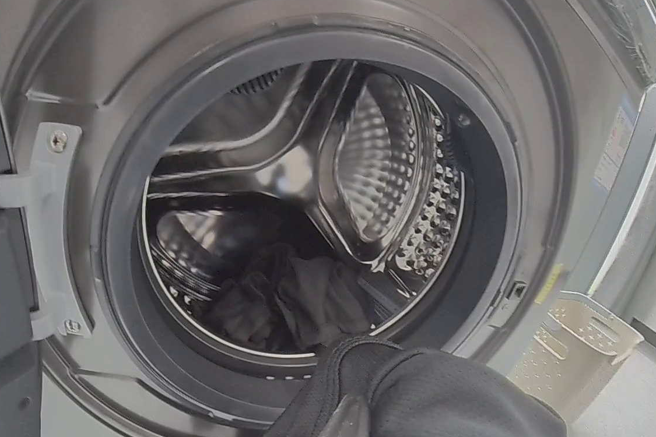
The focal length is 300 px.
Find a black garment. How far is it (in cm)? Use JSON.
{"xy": [290, 303], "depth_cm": 30.7}
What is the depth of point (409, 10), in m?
0.14
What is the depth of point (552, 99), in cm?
20.8
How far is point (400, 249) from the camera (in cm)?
34.7
